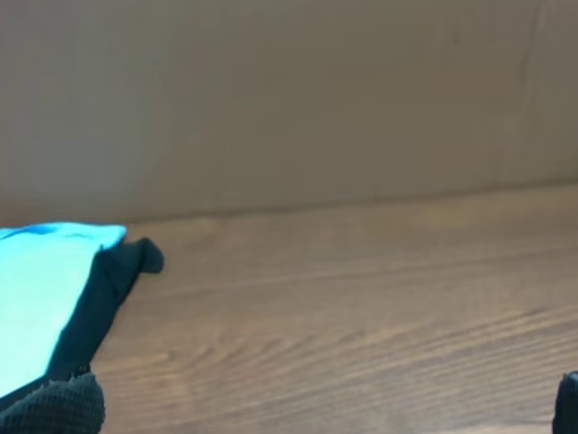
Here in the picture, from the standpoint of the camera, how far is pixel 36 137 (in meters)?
0.598

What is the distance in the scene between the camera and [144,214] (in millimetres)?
672

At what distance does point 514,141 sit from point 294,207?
0.322m

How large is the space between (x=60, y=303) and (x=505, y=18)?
58.2cm

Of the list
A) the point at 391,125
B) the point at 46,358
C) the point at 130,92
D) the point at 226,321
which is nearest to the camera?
the point at 46,358

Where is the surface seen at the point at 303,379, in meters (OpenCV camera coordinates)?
(0.014, 0.141, 0.418)

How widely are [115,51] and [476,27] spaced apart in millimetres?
413

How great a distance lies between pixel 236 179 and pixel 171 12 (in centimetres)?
21.7

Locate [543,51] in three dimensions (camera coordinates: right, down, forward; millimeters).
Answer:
(319, -208, 579)

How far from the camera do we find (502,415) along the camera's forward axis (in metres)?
0.369

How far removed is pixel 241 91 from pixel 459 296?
0.341 m

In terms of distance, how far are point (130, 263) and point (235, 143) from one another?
7.60 inches

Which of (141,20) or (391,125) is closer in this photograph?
(141,20)

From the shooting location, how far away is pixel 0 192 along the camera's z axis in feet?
2.089

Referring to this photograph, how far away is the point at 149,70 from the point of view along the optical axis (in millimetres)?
558

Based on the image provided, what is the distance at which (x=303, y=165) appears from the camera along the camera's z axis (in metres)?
0.644

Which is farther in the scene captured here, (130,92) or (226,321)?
(130,92)

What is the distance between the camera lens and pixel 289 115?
1.973ft

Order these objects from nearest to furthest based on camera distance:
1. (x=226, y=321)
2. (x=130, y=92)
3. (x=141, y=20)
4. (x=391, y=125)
(x=226, y=321) < (x=141, y=20) < (x=130, y=92) < (x=391, y=125)

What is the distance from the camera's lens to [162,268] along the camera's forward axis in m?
0.580

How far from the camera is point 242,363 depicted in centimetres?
44.1

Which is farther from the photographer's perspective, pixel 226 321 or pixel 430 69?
pixel 430 69

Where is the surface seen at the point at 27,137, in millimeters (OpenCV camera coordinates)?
(-309, -94, 597)
